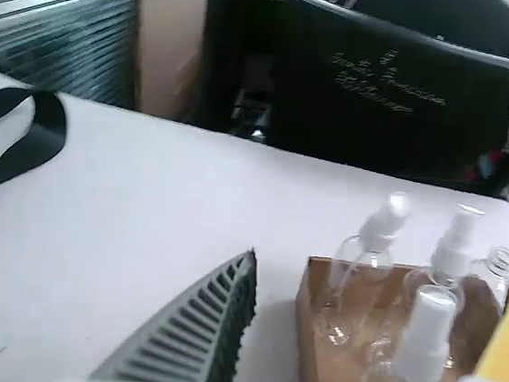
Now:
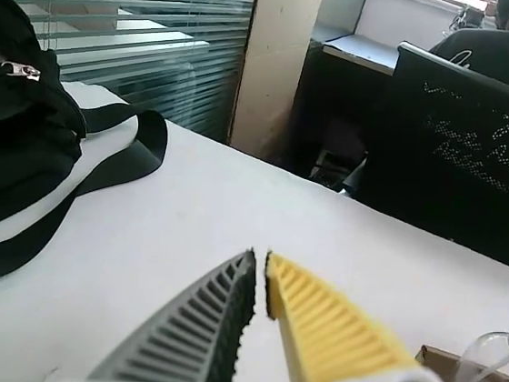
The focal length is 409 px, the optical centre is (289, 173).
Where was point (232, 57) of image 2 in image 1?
[126, 7]
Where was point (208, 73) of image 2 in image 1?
[103, 28]
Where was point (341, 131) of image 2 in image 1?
[255, 68]
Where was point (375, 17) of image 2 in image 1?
out of view
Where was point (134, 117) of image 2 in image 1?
[30, 98]
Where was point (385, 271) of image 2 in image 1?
[292, 201]
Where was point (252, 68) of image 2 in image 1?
[147, 17]
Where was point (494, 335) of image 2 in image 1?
[352, 238]
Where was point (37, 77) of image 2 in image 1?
out of view
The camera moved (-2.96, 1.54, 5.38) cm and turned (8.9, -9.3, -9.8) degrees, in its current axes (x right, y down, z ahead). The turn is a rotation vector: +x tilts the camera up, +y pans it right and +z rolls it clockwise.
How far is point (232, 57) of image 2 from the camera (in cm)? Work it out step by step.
In image 1: (126, 7)
Lens distortion: small
With the camera's turn undone = (126, 7) rotated by (-8.9, 9.3, 9.8) degrees = (227, 65)
Parallax in y = 65 - 57 = 8 px, too small to triangulate
Depth by eye ≈ 118.4 cm
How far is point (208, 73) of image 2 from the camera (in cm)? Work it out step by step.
In image 1: (103, 28)
Lens distortion: small
With the camera's turn undone = (103, 28) rotated by (-8.9, 9.3, 9.8) degrees = (203, 81)
Parallax in y = 81 - 73 = 8 px, too small to triangulate
Depth by eye ≈ 112.3 cm
